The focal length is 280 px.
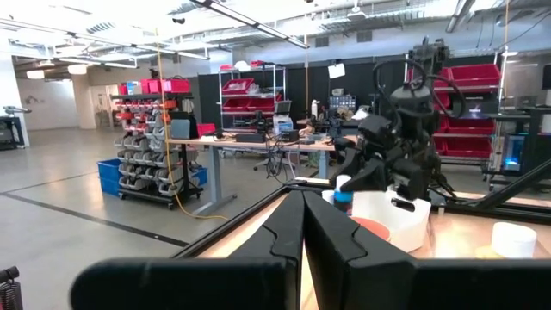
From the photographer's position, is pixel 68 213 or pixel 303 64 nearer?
pixel 68 213

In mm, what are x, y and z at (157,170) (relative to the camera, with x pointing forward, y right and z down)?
(3026, -1314, 146)

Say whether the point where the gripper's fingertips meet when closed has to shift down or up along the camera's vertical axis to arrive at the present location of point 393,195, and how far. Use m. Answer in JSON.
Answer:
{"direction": "down", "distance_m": 0.055}

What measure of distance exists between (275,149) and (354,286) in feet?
7.357

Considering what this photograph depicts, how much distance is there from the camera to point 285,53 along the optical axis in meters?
5.176

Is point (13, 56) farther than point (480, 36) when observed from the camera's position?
Yes

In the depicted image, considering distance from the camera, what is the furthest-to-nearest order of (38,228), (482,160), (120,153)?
(482,160), (120,153), (38,228)

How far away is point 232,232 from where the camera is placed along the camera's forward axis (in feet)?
1.969

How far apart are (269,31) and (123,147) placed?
311.3 centimetres

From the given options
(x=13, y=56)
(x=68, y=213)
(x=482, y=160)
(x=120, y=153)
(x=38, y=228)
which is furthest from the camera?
(x=13, y=56)

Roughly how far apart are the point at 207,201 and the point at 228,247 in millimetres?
2767

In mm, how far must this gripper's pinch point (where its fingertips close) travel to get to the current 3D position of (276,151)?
2198

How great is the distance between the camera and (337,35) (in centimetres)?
492.5

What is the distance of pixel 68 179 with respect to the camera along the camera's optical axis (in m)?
4.089

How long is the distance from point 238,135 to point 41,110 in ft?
15.775

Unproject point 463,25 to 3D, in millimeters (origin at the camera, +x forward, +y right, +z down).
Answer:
(4285, 2889, -2054)

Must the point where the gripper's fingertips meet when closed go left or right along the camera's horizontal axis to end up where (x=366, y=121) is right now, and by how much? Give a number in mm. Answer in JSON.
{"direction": "right", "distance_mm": 143}

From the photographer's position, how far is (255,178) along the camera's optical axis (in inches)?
158.74

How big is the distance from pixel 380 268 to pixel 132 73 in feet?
20.196

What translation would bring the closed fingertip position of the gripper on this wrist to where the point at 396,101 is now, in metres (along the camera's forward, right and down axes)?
(0.373, 0.196, -0.117)

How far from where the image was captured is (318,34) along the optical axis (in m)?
4.994

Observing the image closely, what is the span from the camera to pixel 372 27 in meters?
4.698

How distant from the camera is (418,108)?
468 millimetres

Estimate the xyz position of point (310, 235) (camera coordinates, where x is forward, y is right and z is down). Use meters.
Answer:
(0.088, 0.010, 0.025)

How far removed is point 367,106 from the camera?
4475 millimetres

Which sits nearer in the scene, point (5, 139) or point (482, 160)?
point (482, 160)

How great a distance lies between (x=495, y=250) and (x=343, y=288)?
0.254 m
